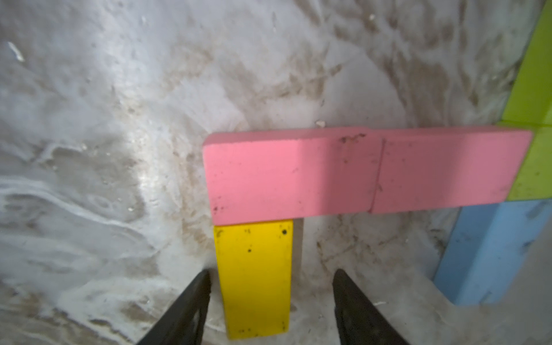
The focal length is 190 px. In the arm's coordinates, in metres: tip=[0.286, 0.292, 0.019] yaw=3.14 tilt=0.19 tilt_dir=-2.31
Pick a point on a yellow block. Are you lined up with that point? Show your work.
Yellow block: at (254, 278)
Spot straight below the gripper: (273, 281)
Offset right in the image ≈ -0.009 m
Offset up in the image ≈ 0.014 m
Image right, in the arm's axes = (cos(yaw), sin(yaw)) = (cos(3.14), sin(3.14)) = (-1.000, 0.002)
Image up, in the arm's axes = (-sin(yaw), cos(yaw)) = (-0.002, -1.000)
Move = offset right × image right + offset up × image up = -0.009 × (-1.000, 0.002) + 0.014 × (-0.002, -1.000) = (0.009, -0.014) m
Target = tip + move = (0.286, 0.292) + (0.009, -0.014) = (0.295, 0.278) m
Distance to move = √(0.009² + (-0.014)²) = 0.017 m
Lined up (within 0.02 m)? 0.017 < 0.02, so yes
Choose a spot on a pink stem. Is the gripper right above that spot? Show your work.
Pink stem: at (358, 173)
Spot straight below the gripper: (273, 281)
Offset right in the image ≈ 0.029 m
Offset up in the image ≈ 0.056 m
Image right, in the arm's axes = (cos(yaw), sin(yaw)) = (cos(3.14), sin(3.14)) = (-1.000, 0.002)
Image up, in the arm's axes = (-sin(yaw), cos(yaw)) = (-0.002, -1.000)
Move = offset right × image right + offset up × image up = 0.029 × (-1.000, 0.002) + 0.056 × (-0.002, -1.000) = (-0.029, -0.056) m
Target = tip + move = (0.286, 0.292) + (-0.029, -0.056) = (0.257, 0.236) m
Distance to move = √((-0.029)² + (-0.056)²) = 0.063 m
Lined up (within 0.02 m)? 0.063 ≥ 0.02, so no
